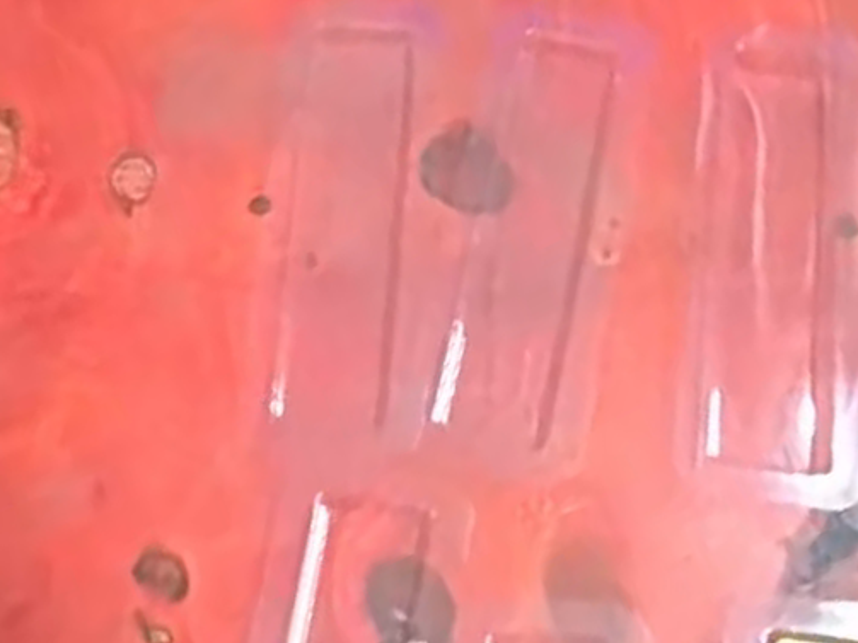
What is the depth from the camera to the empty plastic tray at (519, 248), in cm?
33.5
